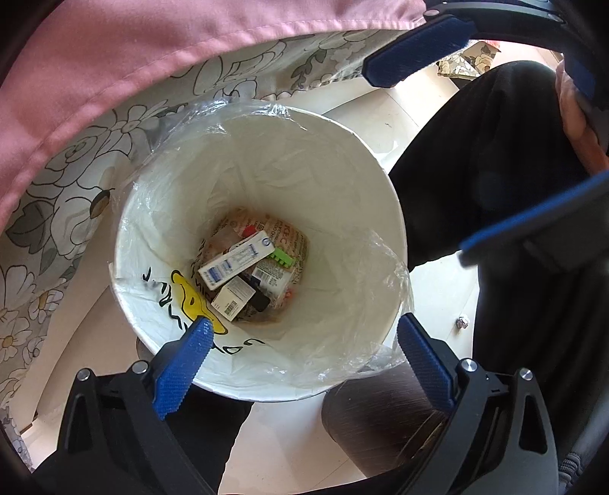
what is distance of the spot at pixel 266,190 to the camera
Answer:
33.4 centimeters
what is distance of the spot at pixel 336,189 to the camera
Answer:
26.0 centimeters
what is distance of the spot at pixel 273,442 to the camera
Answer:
40.5 centimeters
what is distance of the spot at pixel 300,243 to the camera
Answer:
44.9 centimeters
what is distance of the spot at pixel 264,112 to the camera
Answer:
16.7 centimeters
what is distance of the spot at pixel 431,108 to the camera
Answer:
71.4 centimeters
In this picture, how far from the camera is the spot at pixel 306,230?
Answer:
39.5 centimeters
